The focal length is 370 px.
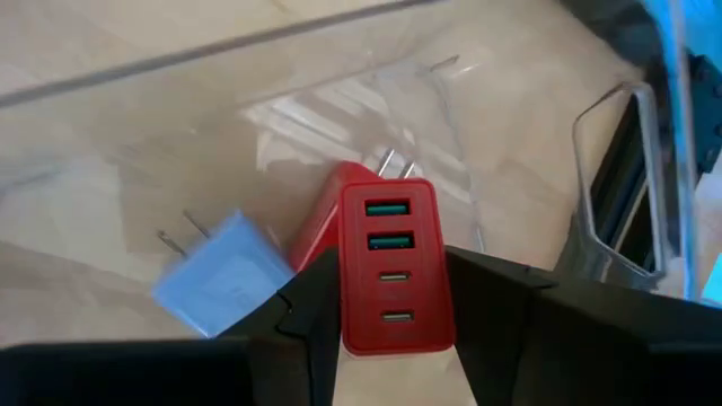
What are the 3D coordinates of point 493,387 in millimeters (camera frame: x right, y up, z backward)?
(26, -36, -71)

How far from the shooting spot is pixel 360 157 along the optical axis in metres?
0.195

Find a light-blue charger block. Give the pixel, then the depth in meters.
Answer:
(220,287), 0.149 meters

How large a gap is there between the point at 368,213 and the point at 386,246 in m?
0.010

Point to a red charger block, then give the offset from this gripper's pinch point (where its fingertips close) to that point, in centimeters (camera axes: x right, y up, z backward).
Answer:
(387,265), offset (-0.4, 0.3, 1.8)

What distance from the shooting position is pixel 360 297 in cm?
8.8

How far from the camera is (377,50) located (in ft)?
0.621

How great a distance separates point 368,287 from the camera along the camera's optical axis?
89mm

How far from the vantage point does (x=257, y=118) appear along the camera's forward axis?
17.3 cm

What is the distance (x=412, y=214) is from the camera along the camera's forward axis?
0.096m

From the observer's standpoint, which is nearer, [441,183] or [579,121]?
[441,183]

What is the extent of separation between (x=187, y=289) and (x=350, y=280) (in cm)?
9.0

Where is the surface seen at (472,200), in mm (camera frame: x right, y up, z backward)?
(69, 1, -225)

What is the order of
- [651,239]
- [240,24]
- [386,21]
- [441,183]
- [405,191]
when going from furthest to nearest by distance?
1. [651,239]
2. [441,183]
3. [386,21]
4. [240,24]
5. [405,191]

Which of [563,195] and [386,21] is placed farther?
[563,195]

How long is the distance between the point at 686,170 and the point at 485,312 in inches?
11.47

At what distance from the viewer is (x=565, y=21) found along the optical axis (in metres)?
0.229

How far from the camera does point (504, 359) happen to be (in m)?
0.066

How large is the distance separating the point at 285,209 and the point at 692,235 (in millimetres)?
315
